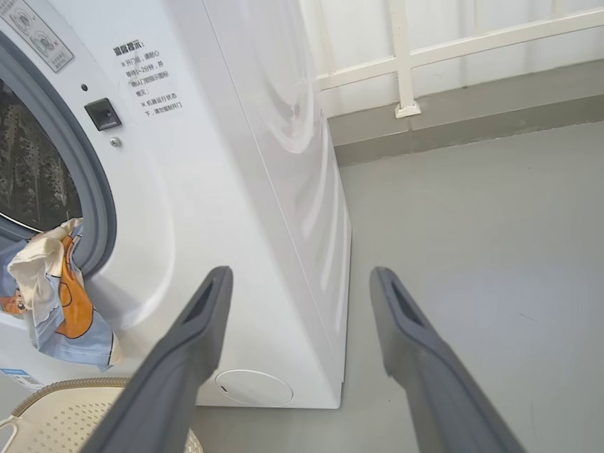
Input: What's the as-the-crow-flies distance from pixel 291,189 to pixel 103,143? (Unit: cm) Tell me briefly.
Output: I get 17.6 cm.
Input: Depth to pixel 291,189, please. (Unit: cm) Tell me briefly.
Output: 35.6 cm.
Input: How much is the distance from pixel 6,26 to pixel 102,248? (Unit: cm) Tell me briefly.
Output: Roughly 20.5 cm.
